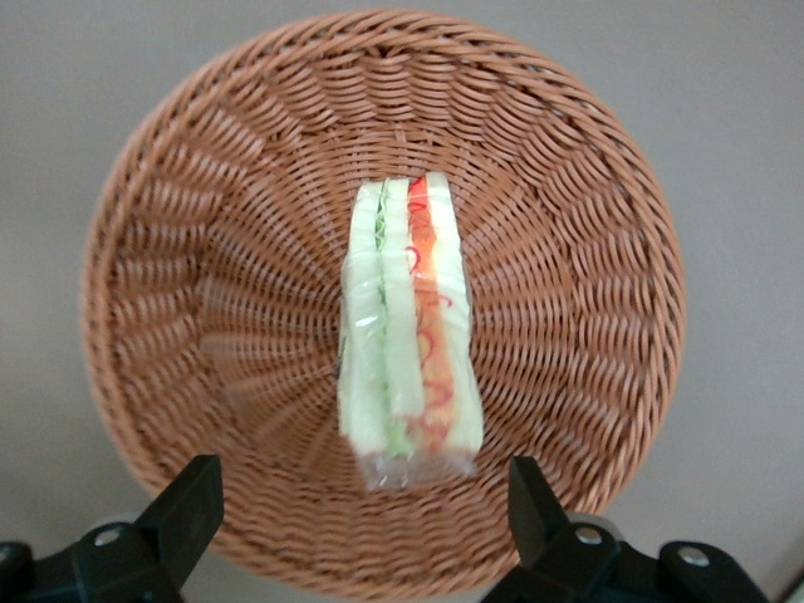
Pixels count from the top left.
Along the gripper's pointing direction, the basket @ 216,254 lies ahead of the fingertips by 12 cm.
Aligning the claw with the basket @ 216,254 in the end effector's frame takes 9 cm to the left and 6 cm up.
